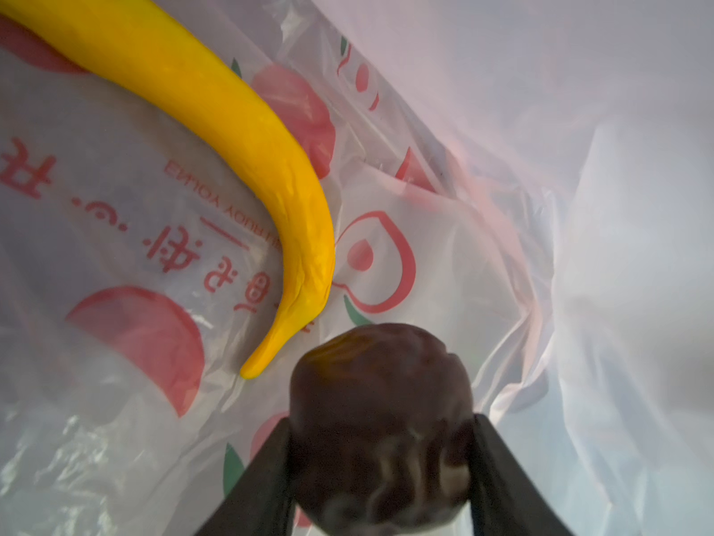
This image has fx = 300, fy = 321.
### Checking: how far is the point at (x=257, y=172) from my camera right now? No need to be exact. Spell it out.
Thirteen centimetres

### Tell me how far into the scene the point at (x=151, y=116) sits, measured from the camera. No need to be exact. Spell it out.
Thirteen centimetres

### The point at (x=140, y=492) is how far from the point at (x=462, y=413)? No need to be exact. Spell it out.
Fifteen centimetres

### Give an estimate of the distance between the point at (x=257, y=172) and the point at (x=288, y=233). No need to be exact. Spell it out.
Three centimetres

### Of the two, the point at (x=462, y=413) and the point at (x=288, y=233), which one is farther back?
The point at (x=288, y=233)

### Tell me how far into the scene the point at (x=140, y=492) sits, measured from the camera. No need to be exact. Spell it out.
Fourteen centimetres

